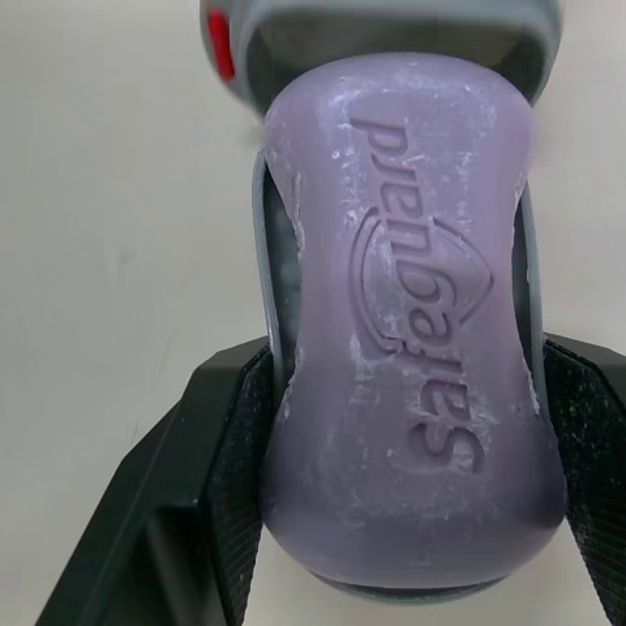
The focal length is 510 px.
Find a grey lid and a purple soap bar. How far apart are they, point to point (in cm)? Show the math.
Grey lid: pixel (278, 39), depth ≈ 8.8 cm
Purple soap bar: pixel (414, 476), depth ≈ 7.0 cm
Gap across the image ≈ 7.3 cm
Depth gap = 8.8 − 7.0 = 1.8 cm
Total distance = √(gap across the image² + depth gap²) = √(7.3² + 1.8²) = 7.5 cm
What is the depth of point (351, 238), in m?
0.076
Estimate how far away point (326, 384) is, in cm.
7.4
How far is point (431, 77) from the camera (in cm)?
8.1
